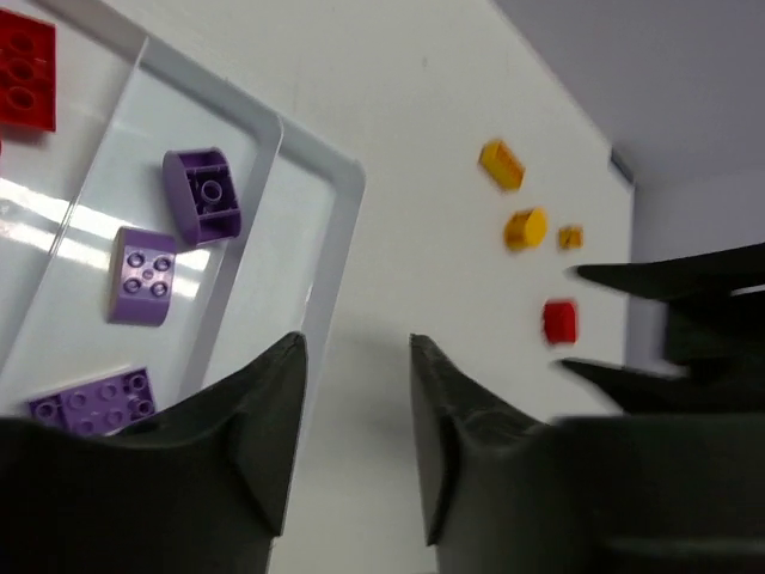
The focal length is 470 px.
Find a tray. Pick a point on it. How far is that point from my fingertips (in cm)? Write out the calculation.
Where the fingertips would meet: at (356, 344), depth ≈ 14.9 cm
Tray: at (254, 287), depth ≈ 36.9 cm
Ahead = object depth - fingertip depth = 36.9 - 14.9 = 22.0 cm
Right of the fingertips ≈ -8.8 cm
Down from the fingertips ≈ -2.0 cm
Straight-line distance = sqrt(ahead^2 + right^2 + down^2) = sqrt(22.0^2 + (-8.8)^2 + (-2.0)^2) = 23.8 cm
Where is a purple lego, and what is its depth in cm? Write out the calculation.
Pixel: (197, 173)
Edge pixels: (189, 150), (213, 241)
Span in the image = sqrt((213 - 189)^2 + (241 - 150)^2) = 94 px
Real span ≈ 6.2 cm
Depth = focal length * real span / span in the image = 470 * 6.2 / 94 = 31.0 cm
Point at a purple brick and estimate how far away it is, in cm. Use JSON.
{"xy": [99, 407], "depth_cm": 27.6}
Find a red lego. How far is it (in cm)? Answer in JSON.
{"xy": [28, 38], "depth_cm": 26.0}
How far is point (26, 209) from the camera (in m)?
0.274
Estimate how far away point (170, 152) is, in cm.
30.1
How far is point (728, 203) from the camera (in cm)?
84.0
